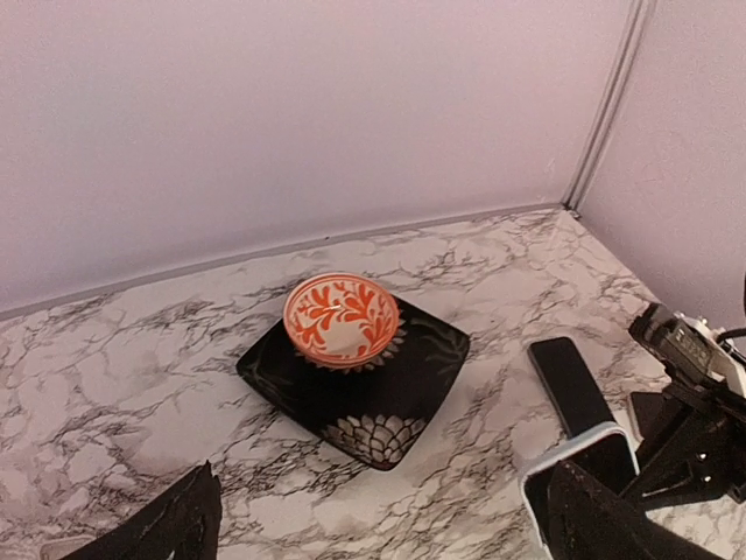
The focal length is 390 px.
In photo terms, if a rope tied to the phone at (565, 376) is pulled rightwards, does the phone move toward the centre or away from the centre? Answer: Away from the centre.
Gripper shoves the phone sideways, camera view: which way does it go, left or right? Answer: Right.
